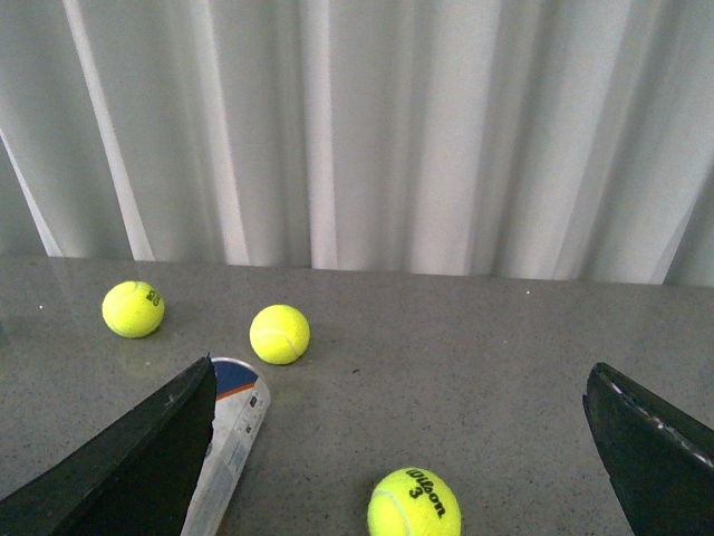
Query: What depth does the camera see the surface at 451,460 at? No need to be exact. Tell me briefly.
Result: About 410 mm from the camera.
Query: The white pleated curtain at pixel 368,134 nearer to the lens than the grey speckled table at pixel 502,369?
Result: No
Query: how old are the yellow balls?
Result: can't tell from the photo
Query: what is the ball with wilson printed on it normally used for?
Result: playing tennis
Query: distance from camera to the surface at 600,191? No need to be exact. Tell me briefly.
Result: 648 mm, roughly.
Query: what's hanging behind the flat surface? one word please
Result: curtain
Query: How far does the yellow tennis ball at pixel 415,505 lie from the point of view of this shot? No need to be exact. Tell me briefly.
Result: 297 mm or so.
